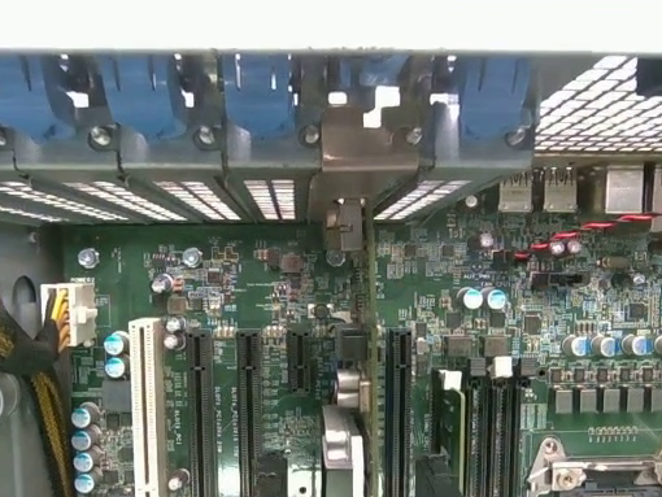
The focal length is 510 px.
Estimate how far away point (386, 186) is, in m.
0.123
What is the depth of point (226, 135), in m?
0.098
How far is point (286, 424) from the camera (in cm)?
21.5
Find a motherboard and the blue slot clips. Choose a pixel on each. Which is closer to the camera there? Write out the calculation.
Motherboard: pixel (530, 348), depth ≈ 21.7 cm
Blue slot clips: pixel (256, 108), depth ≈ 8.8 cm
Compare the depths: 8.8 < 21.7
Closer to the camera: blue slot clips
